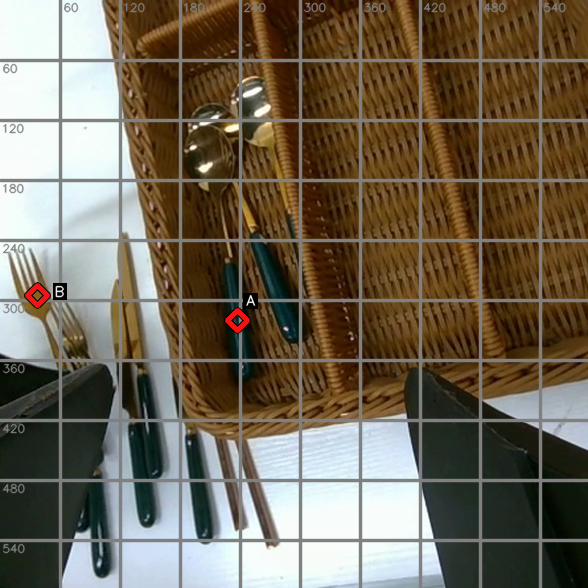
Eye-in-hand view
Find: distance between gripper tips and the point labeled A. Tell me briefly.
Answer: About 0.216 m.
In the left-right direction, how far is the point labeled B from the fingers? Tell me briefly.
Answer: About 0.203 m left.
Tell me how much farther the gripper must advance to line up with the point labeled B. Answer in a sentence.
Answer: I'd say 0.218 m.
